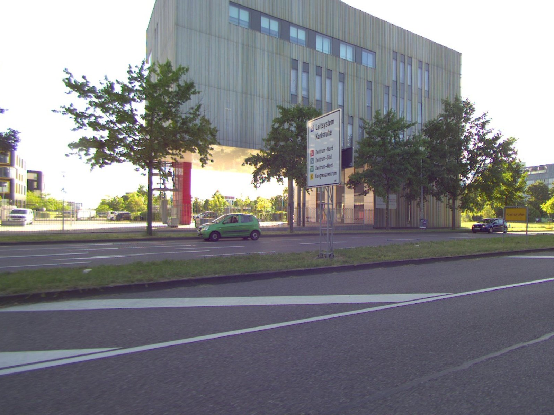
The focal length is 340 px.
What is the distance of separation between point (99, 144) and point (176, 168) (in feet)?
67.6

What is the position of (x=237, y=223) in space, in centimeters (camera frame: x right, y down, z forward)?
(-221, 86, 1923)

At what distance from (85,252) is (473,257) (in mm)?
12574

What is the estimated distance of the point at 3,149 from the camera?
2072 cm

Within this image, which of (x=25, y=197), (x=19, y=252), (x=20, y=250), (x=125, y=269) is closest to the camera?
(x=125, y=269)

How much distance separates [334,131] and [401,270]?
3.94 metres

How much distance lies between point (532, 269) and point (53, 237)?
19.8 meters

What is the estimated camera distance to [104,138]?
63.6ft

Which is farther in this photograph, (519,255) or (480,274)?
(519,255)

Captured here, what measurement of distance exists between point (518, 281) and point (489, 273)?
0.94 metres

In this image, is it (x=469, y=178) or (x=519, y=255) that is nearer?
(x=519, y=255)

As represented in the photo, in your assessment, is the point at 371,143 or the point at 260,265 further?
the point at 371,143

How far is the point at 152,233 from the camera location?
19983 mm

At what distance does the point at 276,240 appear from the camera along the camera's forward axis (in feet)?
55.7

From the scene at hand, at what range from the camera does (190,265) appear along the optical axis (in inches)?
294

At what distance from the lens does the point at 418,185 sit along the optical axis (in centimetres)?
3582

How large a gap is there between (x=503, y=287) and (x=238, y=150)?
2964 cm

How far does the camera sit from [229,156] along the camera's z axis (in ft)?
123

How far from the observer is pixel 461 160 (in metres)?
36.0

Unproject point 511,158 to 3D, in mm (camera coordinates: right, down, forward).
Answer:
(27641, -5608, 38498)

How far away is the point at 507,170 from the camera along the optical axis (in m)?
34.2

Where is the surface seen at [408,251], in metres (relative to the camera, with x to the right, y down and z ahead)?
(4.04, 1.30, 10.18)

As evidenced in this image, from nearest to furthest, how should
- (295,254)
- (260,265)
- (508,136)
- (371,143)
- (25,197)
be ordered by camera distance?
(260,265) → (295,254) → (25,197) → (371,143) → (508,136)
